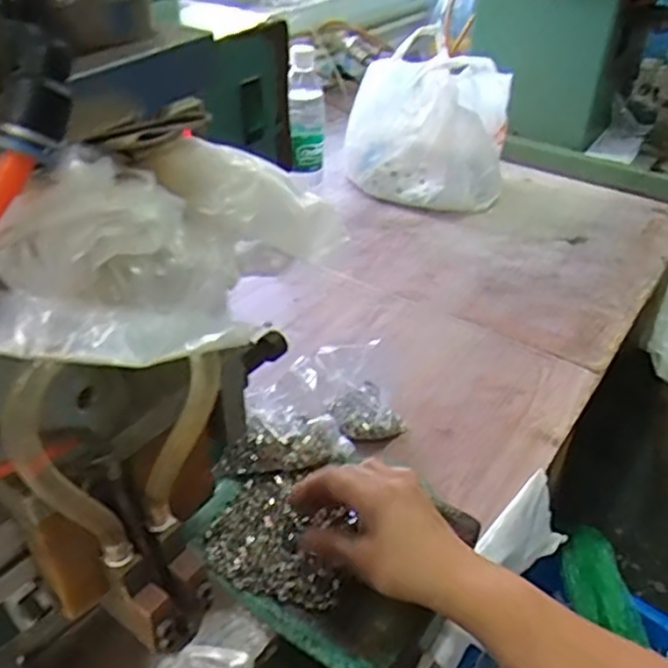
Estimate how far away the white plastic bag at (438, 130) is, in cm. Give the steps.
Endpoints: (434, 24), (434, 210)
Physical span ≈ 27.3 cm
Span in pixels = 210 - 24 = 186 px
Focal length ≈ 680 px
Distance = focal length * physical span / span in pixels = 680 * 27.3 / 186 = 99.8 cm
